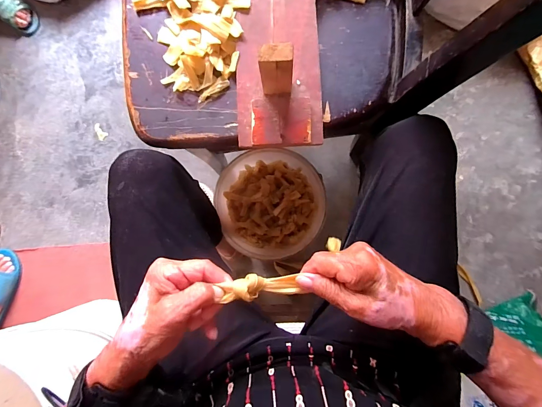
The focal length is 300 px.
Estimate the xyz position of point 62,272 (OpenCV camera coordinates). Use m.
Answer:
(-0.610, 0.202, 0.894)

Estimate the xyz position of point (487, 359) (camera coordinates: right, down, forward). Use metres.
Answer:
(0.177, 0.127, 0.245)

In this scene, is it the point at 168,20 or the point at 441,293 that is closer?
the point at 441,293

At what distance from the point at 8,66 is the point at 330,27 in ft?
3.29

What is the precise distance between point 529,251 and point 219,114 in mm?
901

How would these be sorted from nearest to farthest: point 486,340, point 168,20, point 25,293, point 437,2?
point 486,340 → point 168,20 → point 437,2 → point 25,293

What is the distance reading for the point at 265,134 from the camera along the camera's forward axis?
41.2cm

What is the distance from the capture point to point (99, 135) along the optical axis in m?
0.89

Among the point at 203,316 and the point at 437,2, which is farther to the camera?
the point at 437,2

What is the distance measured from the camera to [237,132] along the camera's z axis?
0.43 metres

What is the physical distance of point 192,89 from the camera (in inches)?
17.62

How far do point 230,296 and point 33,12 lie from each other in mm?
1115

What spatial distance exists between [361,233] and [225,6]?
374 mm

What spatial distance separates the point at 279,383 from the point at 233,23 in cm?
45.4

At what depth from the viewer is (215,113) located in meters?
0.45

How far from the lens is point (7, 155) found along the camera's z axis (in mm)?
896

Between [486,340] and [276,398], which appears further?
[276,398]

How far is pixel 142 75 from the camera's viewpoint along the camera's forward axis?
45.5 centimetres

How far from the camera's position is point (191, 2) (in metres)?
0.44

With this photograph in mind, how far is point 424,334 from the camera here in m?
0.26

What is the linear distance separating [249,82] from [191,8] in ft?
0.47

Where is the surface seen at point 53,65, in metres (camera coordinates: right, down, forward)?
(-0.643, -0.406, 0.901)

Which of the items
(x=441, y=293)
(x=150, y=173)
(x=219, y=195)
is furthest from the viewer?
(x=219, y=195)
